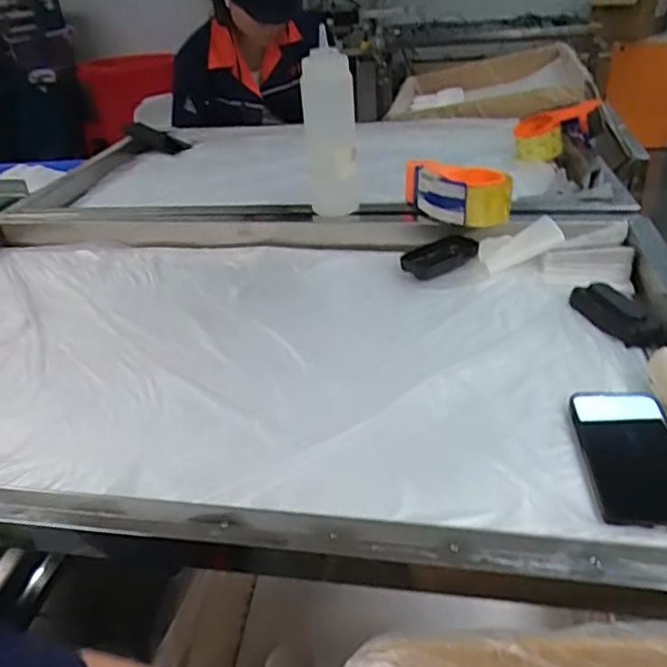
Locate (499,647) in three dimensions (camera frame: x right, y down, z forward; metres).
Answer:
(0.079, 0.149, 0.296)

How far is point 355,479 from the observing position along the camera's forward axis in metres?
0.501

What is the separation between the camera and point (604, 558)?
38.5 centimetres

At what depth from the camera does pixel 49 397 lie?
0.638m

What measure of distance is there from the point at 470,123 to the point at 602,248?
0.712 m

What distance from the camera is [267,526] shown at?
419 millimetres

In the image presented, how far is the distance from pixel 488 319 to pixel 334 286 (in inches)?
8.04

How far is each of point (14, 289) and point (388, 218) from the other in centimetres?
53.8

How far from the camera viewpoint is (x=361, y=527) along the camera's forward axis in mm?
415

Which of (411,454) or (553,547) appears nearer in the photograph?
(553,547)

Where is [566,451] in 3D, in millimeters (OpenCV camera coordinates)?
(195, 99, 520)

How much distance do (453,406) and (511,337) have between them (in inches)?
5.71

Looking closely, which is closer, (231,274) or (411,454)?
(411,454)

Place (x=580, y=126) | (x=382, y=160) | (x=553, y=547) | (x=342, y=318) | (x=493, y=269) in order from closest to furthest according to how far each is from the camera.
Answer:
(x=553, y=547)
(x=342, y=318)
(x=493, y=269)
(x=580, y=126)
(x=382, y=160)

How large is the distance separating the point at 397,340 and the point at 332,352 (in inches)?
2.97

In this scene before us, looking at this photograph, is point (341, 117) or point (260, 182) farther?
point (260, 182)

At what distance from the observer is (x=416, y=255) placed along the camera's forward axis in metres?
0.849

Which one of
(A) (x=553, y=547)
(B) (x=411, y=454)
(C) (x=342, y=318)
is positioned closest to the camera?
(A) (x=553, y=547)

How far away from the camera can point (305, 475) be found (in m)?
0.506

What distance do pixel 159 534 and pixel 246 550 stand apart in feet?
0.205

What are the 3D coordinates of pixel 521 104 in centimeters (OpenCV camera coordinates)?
(43.8, -53.6, 145.3)

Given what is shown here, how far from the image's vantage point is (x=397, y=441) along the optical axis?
0.535 meters

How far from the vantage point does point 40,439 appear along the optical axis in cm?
57.3
